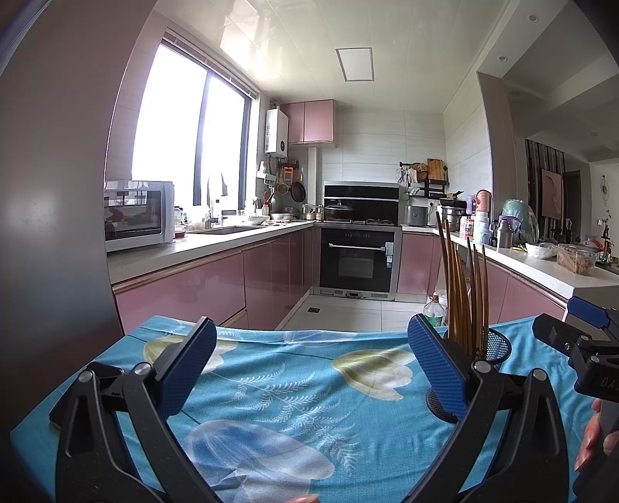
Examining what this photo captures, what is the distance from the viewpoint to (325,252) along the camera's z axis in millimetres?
2496

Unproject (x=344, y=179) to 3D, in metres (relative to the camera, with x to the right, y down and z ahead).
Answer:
(0.416, -0.882, 2.865)

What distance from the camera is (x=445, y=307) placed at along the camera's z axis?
159.6 centimetres

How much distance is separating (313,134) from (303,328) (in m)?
2.146

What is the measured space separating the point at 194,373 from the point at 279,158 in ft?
9.401

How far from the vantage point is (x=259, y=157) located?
2375mm

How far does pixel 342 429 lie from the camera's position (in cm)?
20.7

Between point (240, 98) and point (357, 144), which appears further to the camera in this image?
point (357, 144)

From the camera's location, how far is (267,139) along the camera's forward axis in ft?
7.966

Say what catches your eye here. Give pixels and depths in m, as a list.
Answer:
- cloth (279, 387): 0.274 m
- cup (491, 348): 0.215 m

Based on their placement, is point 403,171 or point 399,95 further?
point 403,171

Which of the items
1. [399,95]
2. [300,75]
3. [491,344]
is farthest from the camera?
[399,95]

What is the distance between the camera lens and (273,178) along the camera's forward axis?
2551mm

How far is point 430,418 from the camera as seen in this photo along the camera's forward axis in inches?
8.07

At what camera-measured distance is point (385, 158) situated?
2701 millimetres

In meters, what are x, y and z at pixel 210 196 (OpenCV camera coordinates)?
(-0.711, -0.378, 1.556)

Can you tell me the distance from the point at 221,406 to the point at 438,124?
3.341m

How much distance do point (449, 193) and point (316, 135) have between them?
176.1 centimetres
